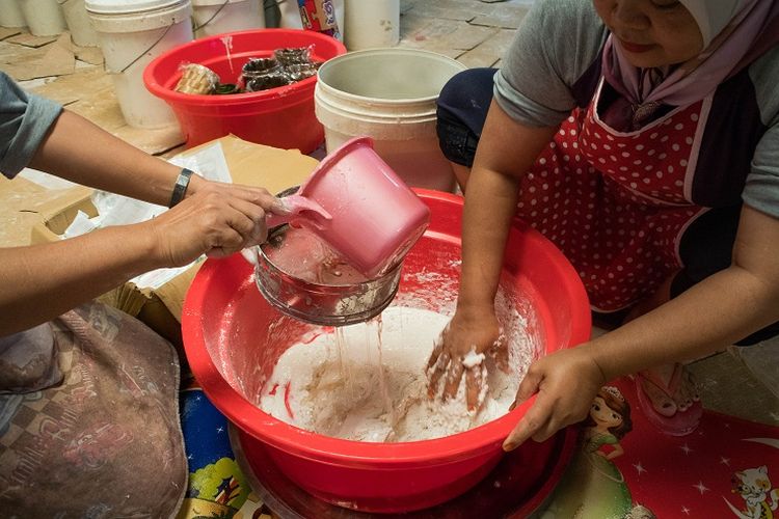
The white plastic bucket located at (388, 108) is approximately 1.1ft in width.
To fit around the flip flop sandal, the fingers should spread 0.3ft.
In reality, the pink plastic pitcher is 0.5ft wide.
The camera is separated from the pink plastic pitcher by 3.4ft.
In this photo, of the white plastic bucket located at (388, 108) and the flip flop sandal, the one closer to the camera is the flip flop sandal.
